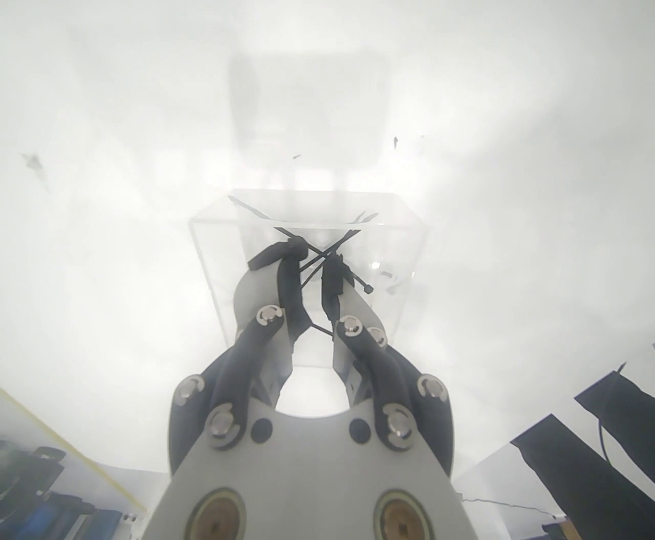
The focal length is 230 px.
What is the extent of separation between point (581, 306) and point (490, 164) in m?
0.131

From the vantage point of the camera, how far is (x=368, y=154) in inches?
4.45

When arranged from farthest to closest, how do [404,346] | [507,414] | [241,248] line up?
[507,414] → [404,346] → [241,248]

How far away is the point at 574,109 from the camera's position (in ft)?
0.323

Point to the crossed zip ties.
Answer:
[325, 254]

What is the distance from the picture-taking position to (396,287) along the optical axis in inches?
6.17

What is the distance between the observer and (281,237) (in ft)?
0.461

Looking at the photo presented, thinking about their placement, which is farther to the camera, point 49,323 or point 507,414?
point 507,414

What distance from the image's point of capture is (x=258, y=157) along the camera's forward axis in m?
0.117

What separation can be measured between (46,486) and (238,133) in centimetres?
441.1

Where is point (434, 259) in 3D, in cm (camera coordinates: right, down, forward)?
(7.5, -0.6, 14.3)

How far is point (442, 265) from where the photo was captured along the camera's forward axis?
5.71 inches

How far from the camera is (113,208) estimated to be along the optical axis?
0.137 metres

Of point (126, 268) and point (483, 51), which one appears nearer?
point (483, 51)

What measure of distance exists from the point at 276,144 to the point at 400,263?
10.0 centimetres

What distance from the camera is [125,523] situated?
4.061 metres

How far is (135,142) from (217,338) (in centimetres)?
15.0

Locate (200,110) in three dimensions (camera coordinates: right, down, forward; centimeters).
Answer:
(-5.4, -7.4, 10.7)
